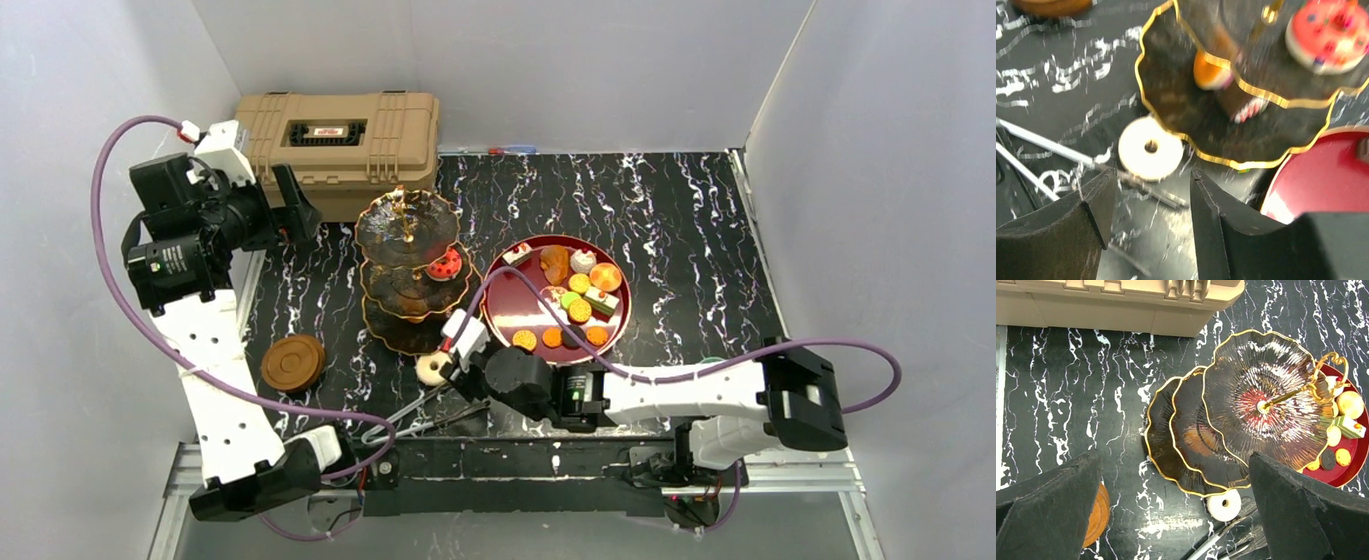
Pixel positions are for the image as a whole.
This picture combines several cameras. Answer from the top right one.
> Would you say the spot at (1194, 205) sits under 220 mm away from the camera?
Yes
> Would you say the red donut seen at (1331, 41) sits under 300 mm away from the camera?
Yes
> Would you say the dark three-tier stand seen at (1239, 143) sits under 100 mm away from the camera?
No
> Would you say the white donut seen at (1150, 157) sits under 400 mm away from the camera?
Yes
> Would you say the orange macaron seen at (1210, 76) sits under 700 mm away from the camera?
Yes
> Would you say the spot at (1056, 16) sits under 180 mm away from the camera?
No
